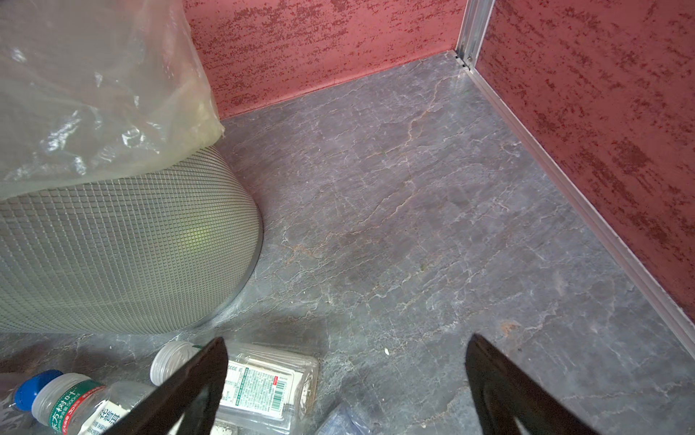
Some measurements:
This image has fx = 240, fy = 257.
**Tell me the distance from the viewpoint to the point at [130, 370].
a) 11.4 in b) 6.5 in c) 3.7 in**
a

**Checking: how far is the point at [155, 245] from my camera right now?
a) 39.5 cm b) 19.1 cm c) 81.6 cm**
b

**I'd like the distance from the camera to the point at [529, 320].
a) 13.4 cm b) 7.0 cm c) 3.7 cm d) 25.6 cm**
d

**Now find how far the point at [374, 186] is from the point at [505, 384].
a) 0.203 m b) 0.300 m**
b

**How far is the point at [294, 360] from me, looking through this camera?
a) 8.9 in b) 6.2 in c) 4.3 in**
a

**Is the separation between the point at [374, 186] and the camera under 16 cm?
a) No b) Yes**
a

